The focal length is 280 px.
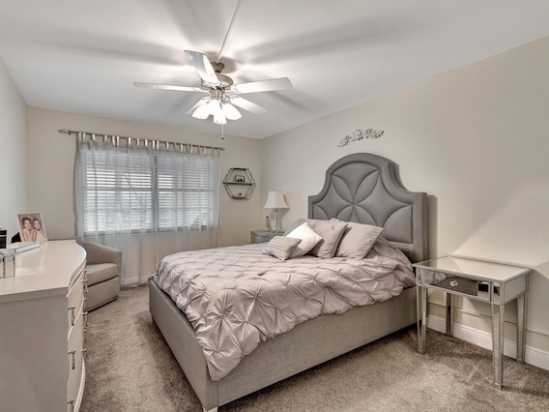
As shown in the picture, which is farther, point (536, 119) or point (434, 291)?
point (434, 291)

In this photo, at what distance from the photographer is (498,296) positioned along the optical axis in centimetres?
187

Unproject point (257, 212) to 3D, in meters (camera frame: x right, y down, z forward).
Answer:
(-0.32, 0.12, 5.31)

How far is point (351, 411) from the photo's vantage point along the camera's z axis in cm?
164

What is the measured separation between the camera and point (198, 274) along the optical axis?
211 cm

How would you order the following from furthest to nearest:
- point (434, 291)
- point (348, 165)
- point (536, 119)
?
1. point (348, 165)
2. point (434, 291)
3. point (536, 119)

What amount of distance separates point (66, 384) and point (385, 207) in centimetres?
288

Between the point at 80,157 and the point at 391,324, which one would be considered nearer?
the point at 391,324

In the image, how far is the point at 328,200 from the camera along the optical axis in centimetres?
371

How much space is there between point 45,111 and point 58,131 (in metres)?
0.26

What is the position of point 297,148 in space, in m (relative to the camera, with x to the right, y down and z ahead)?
(0.36, -0.91, 4.46)

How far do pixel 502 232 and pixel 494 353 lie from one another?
98cm

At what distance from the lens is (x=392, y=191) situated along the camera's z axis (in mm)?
2947

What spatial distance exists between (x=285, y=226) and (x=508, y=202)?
299 cm

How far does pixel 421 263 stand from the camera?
7.72 ft

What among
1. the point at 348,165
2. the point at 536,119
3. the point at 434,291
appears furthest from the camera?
the point at 348,165

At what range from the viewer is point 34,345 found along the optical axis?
116cm

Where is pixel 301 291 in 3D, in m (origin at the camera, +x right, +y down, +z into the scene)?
(0.19, 0.61, 1.99)

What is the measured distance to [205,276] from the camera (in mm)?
2057

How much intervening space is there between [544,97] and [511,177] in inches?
24.2

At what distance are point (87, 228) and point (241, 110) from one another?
262 cm

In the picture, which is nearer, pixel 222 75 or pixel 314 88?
pixel 222 75

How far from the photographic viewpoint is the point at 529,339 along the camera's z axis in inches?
85.9
